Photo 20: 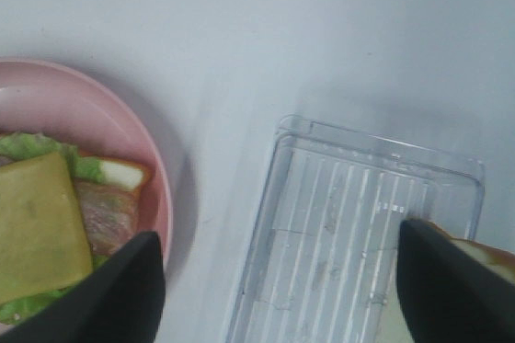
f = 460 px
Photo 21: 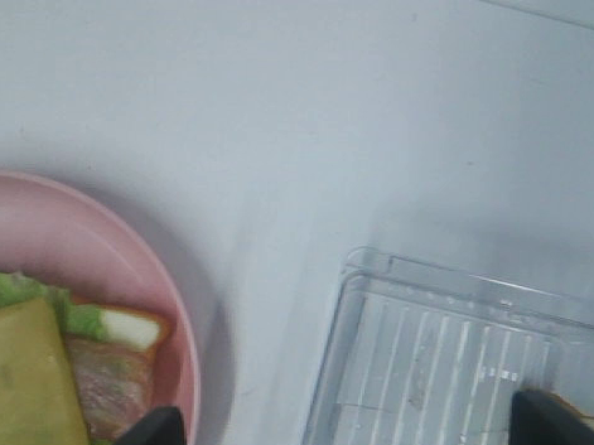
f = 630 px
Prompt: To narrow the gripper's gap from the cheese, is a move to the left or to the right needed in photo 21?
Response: Left

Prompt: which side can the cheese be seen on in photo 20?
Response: Left

